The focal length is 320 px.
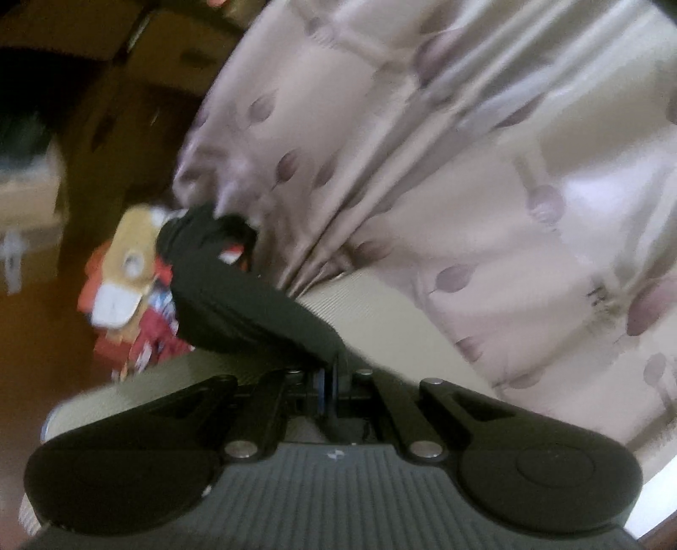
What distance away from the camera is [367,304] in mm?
475

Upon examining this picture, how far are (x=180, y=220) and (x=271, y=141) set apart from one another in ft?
0.878

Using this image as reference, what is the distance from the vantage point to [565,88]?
0.332 metres

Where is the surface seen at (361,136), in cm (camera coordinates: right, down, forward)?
(4.5, -25.1, 49.5)

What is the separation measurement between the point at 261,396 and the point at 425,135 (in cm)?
49.1

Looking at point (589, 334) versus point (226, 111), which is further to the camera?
point (226, 111)

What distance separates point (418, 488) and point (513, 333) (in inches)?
23.61

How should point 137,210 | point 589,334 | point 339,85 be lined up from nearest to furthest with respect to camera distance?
point 589,334, point 339,85, point 137,210

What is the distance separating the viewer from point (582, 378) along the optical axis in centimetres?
47.5

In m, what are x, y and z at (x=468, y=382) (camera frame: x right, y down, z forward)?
(0.242, 0.178, 0.523)

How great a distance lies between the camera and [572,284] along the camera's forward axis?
1.567 feet

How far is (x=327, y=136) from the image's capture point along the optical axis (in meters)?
0.571

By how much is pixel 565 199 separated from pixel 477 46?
31.1 centimetres

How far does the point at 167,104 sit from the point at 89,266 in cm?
41.2

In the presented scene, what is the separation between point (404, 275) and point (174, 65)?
60.3cm

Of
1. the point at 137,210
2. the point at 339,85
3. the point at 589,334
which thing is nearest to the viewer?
the point at 589,334

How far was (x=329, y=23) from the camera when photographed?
0.502m

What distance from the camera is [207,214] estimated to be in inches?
27.24

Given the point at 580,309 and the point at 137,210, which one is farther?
the point at 137,210

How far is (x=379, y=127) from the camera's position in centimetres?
47.4

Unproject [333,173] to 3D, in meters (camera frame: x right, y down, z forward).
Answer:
(-0.003, -0.196, 0.533)

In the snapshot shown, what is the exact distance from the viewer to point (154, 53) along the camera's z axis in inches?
14.74
